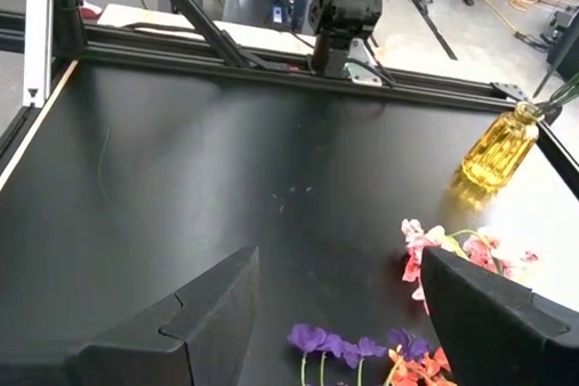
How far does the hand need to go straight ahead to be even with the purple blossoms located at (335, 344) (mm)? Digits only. 133
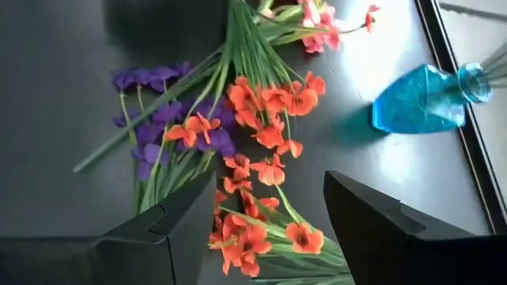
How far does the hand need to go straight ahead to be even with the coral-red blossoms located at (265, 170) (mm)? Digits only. 118
